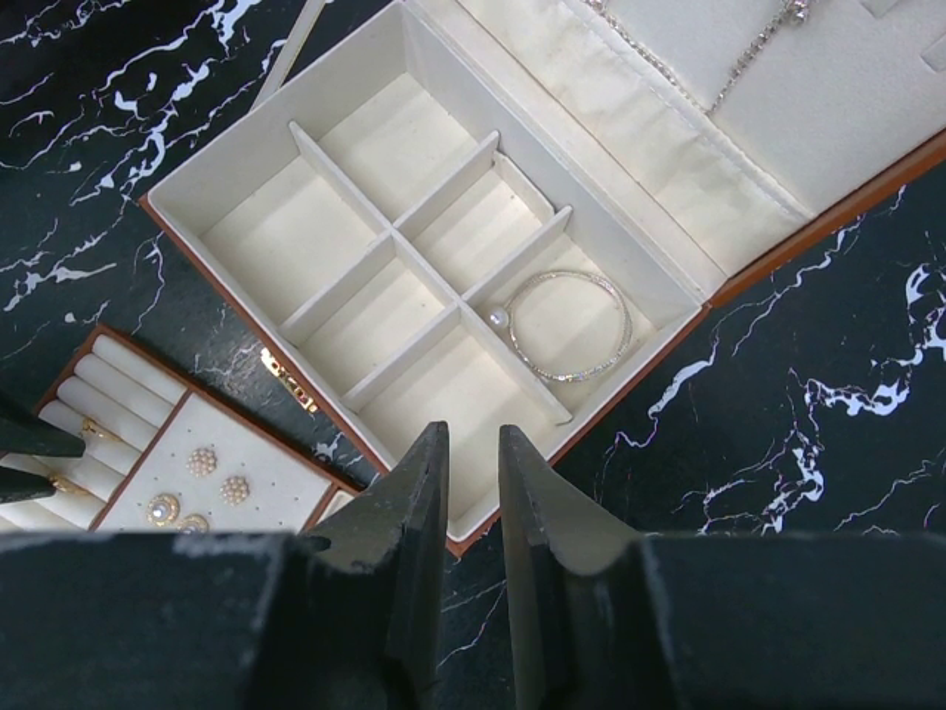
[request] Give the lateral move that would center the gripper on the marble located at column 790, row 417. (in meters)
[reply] Right by 0.186 metres
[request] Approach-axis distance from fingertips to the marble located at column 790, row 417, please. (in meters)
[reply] 0.112 metres
